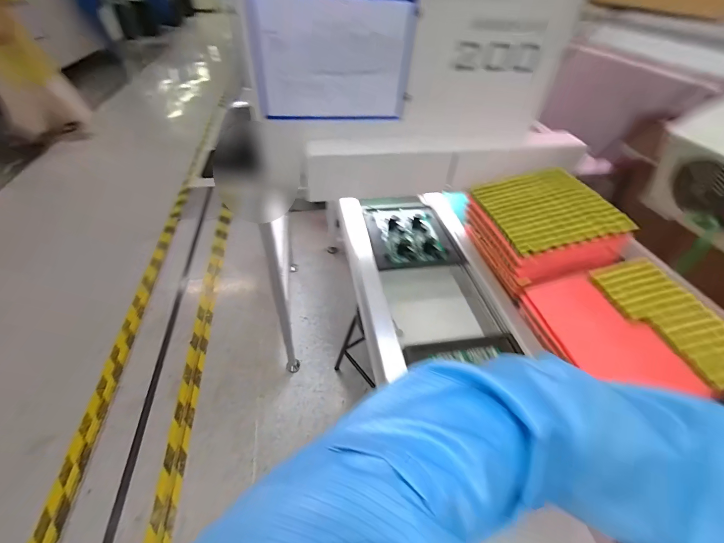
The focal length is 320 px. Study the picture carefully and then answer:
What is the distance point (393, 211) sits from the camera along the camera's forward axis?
956mm

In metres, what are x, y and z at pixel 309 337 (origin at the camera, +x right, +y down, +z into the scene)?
(-0.248, 0.314, 1.511)

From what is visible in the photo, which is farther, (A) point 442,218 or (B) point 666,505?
(A) point 442,218

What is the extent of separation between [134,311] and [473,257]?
161.9 cm

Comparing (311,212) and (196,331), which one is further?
(311,212)

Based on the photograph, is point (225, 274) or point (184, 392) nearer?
point (184, 392)

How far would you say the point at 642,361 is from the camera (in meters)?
0.508

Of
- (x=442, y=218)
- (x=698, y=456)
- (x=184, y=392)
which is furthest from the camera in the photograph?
(x=184, y=392)

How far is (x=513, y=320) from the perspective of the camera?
66.8cm

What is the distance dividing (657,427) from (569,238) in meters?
0.430

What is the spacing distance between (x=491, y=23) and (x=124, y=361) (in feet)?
5.886

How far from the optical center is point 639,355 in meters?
0.513

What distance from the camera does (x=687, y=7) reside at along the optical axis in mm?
497

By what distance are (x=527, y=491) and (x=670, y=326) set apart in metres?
0.477

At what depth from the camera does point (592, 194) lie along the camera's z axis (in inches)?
27.08

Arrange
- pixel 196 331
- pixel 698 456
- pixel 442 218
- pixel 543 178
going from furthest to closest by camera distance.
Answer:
pixel 196 331 → pixel 442 218 → pixel 543 178 → pixel 698 456

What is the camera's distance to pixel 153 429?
3.934 ft

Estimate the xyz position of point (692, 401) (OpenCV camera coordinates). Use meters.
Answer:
(0.306, 0.120, 0.294)

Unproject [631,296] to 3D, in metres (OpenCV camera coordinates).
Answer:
(0.484, 0.045, 0.569)

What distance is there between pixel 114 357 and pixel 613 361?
1756 millimetres

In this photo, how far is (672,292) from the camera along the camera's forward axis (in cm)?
56.1

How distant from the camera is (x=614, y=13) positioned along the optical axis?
59.1cm

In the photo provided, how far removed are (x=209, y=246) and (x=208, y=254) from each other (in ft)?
0.205
